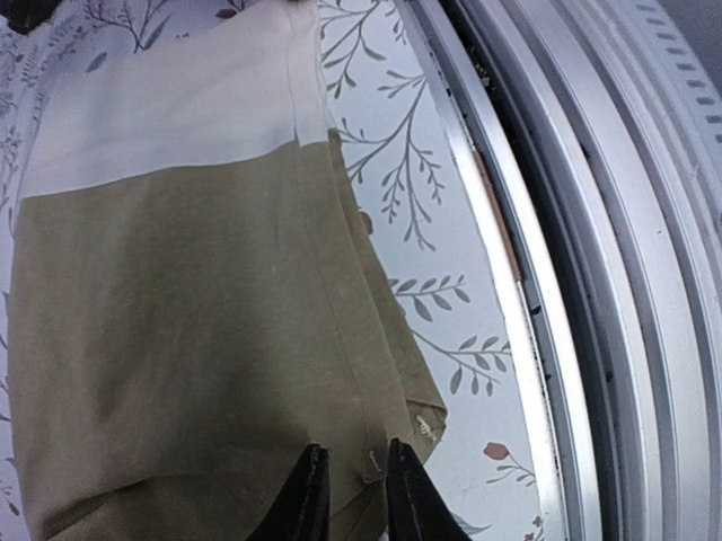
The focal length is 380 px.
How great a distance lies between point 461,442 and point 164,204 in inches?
5.05

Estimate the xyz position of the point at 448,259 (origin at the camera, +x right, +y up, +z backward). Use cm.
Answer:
(3.0, 0.2, -12.3)

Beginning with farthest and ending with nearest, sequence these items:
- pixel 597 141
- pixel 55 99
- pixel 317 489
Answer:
pixel 55 99 → pixel 597 141 → pixel 317 489

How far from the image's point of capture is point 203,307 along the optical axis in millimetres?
114

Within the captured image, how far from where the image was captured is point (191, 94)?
0.457ft

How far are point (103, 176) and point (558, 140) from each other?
0.600 feet

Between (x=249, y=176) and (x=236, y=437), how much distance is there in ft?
0.28

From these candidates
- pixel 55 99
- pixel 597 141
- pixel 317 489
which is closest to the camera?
pixel 317 489

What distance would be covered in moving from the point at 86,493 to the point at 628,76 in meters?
0.29

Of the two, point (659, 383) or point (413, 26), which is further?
point (413, 26)

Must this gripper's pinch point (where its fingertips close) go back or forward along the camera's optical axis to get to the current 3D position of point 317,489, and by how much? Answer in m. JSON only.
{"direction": "back", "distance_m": 0.018}

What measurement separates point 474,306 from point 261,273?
68 mm

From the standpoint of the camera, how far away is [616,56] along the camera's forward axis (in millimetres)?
137

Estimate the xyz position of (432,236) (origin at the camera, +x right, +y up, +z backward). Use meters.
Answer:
(0.025, 0.010, -0.125)

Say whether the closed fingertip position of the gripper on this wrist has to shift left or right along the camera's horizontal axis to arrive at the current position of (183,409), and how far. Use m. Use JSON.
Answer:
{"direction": "left", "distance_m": 0.055}

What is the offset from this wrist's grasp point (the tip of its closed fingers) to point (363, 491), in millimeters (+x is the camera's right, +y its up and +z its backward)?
(1, -16, -8)

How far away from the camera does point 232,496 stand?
4.11 inches

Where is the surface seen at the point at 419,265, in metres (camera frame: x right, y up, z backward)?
(0.020, 0.000, -0.123)

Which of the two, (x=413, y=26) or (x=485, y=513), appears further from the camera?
(x=413, y=26)

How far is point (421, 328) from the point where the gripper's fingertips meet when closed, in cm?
4.5

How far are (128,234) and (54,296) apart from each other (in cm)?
4.2

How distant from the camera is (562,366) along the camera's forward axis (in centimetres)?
13.1

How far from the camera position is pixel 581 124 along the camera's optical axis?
0.430 ft

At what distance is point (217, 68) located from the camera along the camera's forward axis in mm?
143

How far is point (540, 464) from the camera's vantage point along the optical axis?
10.9 cm

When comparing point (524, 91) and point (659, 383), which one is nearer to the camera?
point (659, 383)

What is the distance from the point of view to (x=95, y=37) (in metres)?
0.16
